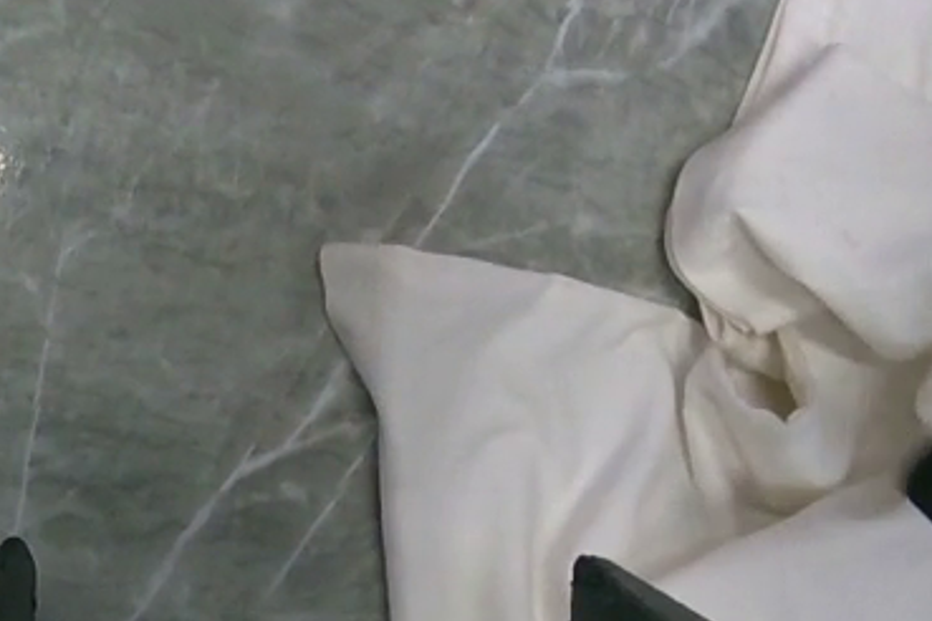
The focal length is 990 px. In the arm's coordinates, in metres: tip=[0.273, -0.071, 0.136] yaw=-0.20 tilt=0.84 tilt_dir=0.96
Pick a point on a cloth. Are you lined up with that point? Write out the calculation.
Cloth: pixel (910, 236)
Going straight down, the gripper lands at: (126, 462)
Error right in the picture ≈ 0.214 m
Error up in the picture ≈ 0.065 m
Picture right, in the arm's axes = (cos(yaw), sin(yaw)) = (cos(-0.20), sin(-0.20)) = (0.980, -0.199)
Picture up, in the arm's axes = (-sin(yaw), cos(yaw)) = (0.199, 0.980)
Move = error right * picture right + error up * picture up = 0.214 * (0.980, -0.199) + 0.065 * (0.199, 0.980) = (0.223, 0.021) m
New position = tip + move = (0.273, -0.071) + (0.223, 0.021) = (0.496, -0.050) m
Length of the move = sqrt(0.223^2 + 0.021^2) = 0.224 m
Lined up (within 0.02 m)? 0.224 >= 0.02, so no
